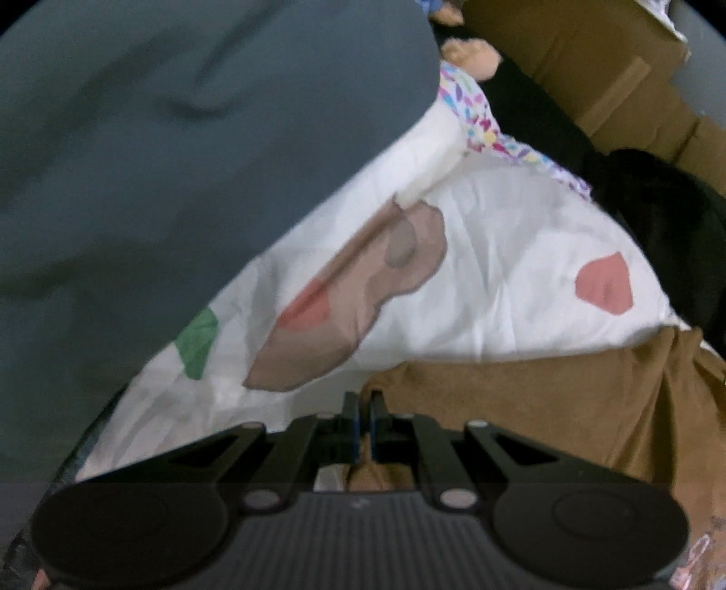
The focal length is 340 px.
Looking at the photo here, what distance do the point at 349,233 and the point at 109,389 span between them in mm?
199

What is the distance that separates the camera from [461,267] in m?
0.211

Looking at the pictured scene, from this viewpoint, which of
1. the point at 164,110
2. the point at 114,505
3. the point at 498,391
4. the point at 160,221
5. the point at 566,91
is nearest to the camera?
the point at 114,505

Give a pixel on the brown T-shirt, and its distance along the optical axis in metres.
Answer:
(544, 408), 0.180 metres

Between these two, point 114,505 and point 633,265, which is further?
point 633,265

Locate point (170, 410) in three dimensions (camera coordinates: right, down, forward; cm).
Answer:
(-13.8, 6.4, 20.7)

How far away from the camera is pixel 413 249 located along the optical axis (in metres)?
0.215

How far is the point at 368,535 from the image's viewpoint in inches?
1.96

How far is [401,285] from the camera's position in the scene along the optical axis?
0.212m

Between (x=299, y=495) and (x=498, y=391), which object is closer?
(x=299, y=495)

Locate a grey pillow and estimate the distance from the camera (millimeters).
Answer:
[159, 159], 115 millimeters

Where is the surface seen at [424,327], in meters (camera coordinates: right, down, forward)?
(0.038, 0.004, 0.208)

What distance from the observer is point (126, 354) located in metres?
0.174

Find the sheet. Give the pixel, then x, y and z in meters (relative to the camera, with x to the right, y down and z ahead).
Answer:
(499, 282), at (0.089, -0.025, 0.206)

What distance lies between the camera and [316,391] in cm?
21.6

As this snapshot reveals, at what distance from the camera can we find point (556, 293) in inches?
8.04

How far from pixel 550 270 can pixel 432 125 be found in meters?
0.140

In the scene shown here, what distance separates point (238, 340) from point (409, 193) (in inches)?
6.17

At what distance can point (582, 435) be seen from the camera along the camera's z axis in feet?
0.570

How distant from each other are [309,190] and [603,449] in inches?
10.03
